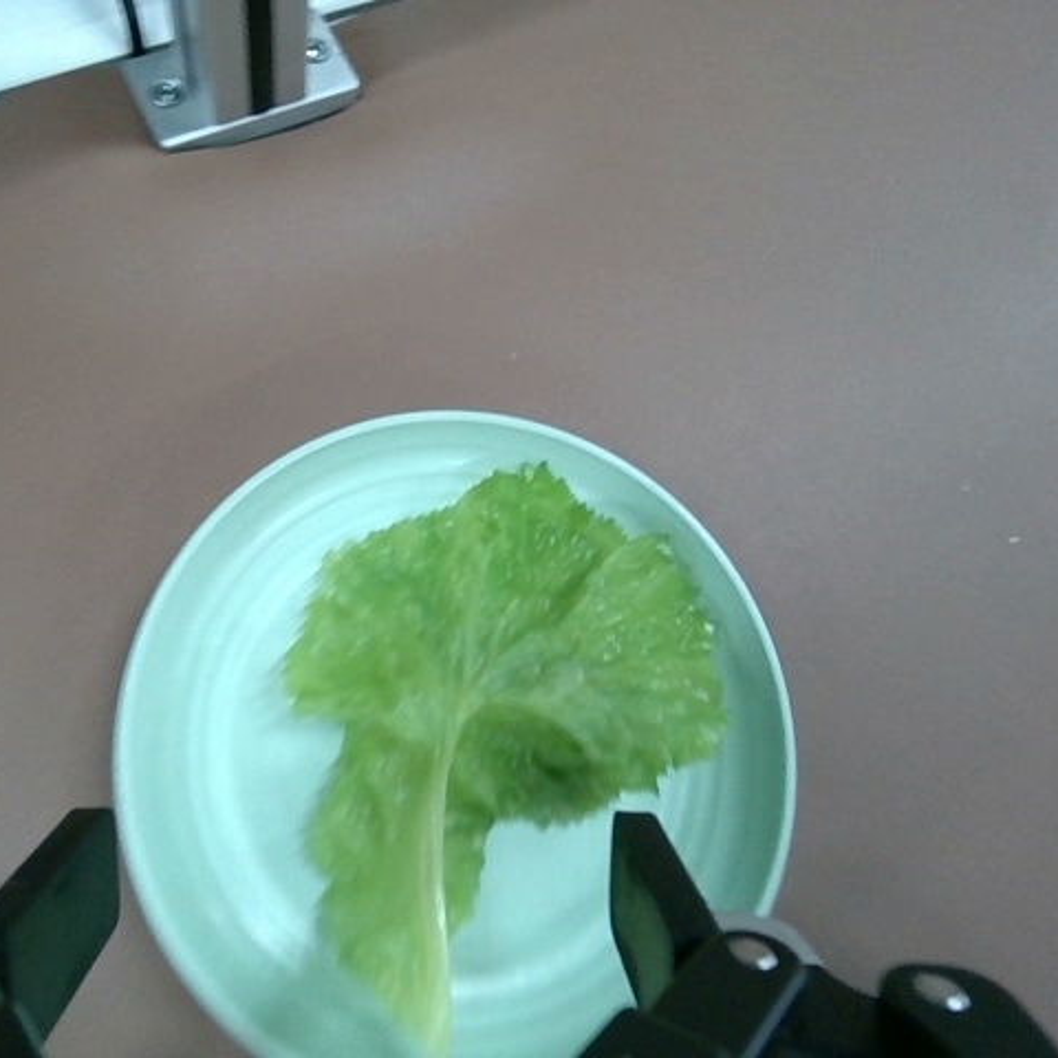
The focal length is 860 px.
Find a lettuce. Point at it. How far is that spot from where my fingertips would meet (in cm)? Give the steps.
Where the fingertips would meet: pixel (363, 861), depth ≈ 16.4 cm
Lettuce: pixel (505, 651), depth ≈ 25.7 cm
Ahead = object depth - fingertip depth = 25.7 - 16.4 = 9.3 cm
Right of the fingertips ≈ 3.7 cm
Down from the fingertips ≈ -2.8 cm
Total distance = √(ahead² + right² + down²) = √(9.3² + 3.7² + (-2.8)²) = 10.4 cm
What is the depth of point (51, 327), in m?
0.289
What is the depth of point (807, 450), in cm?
31.7
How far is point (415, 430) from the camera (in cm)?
27.1
